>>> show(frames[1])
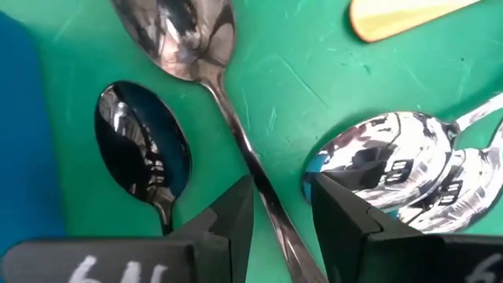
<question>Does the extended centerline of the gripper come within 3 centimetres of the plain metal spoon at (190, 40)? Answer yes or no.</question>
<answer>no</answer>
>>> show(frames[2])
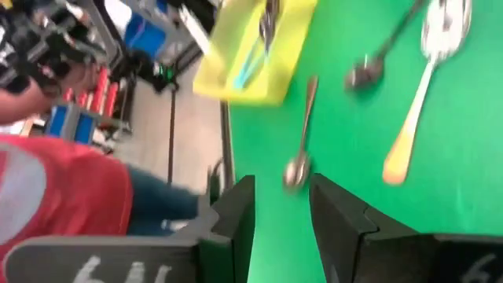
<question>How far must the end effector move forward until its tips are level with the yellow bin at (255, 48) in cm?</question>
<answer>42.9 centimetres ahead.</answer>
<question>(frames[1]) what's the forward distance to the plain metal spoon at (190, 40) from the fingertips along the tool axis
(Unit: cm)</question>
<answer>That'd be 1.3 centimetres.</answer>
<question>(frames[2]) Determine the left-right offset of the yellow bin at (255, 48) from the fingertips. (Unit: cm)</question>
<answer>About 0.6 centimetres left.</answer>
